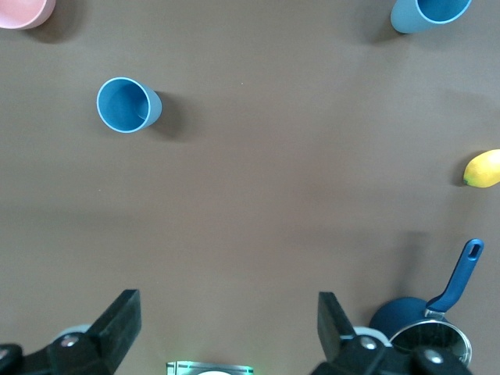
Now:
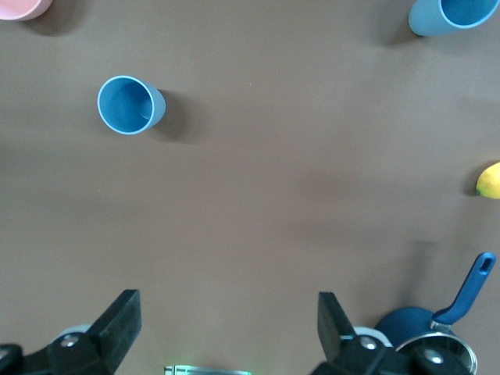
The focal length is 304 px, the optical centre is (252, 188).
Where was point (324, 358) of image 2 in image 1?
on the gripper
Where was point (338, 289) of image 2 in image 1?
[335, 282]
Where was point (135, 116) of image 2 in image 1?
[132, 116]
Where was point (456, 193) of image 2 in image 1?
[445, 184]
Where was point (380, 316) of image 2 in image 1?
[376, 308]
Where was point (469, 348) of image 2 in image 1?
[462, 334]
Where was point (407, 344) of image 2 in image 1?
[402, 331]
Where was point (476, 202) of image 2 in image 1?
[463, 192]
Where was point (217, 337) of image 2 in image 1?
[217, 332]
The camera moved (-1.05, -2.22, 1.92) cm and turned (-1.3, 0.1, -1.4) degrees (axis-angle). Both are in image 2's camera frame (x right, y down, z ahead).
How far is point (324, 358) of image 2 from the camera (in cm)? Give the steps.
Same point in image 1: it moves with the camera, so can't triangulate
Depth by eye ≈ 66.5 cm
